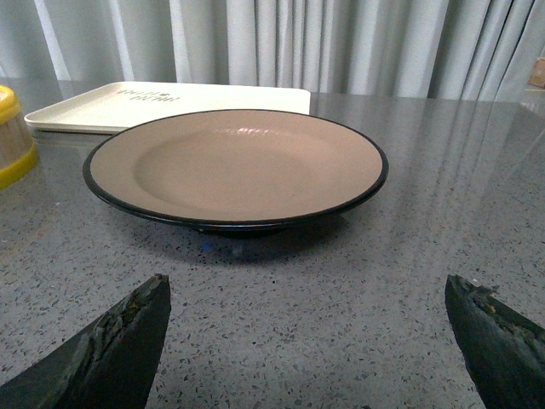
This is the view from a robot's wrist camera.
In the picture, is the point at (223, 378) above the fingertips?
No.
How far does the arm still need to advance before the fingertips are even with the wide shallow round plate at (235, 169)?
~20.6 cm.
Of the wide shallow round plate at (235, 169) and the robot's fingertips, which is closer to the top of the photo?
The wide shallow round plate at (235, 169).
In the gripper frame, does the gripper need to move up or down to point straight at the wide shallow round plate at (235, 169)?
Down.
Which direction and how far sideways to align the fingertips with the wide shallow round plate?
Left: 4.2 cm.
